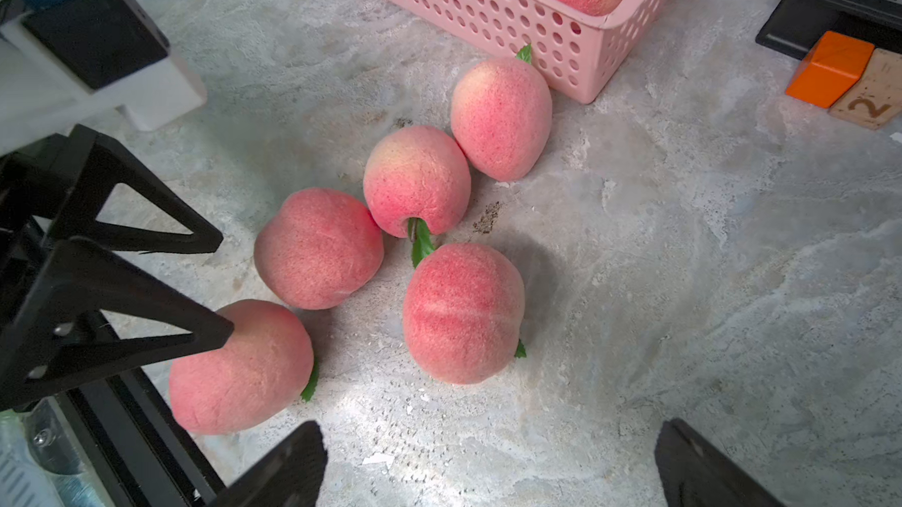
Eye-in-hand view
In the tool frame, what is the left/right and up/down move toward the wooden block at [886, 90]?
You'd go 25.3 cm to the right and 7.4 cm up.
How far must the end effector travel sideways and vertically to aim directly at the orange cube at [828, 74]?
Roughly 22.9 cm to the right and 8.2 cm up.
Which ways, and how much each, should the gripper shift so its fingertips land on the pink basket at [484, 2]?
Move 0.1 cm to the left, 12.6 cm up and 24.6 cm forward.
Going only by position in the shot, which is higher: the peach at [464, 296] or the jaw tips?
The peach at [464, 296] is higher in the shot.
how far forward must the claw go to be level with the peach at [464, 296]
Around 8.8 cm to go.
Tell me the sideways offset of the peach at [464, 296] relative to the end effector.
It comes to 1.1 cm to the left.
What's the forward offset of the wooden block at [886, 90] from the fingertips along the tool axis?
That'd be 17.2 cm.
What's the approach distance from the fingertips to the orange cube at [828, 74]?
I'd say 19.0 cm.
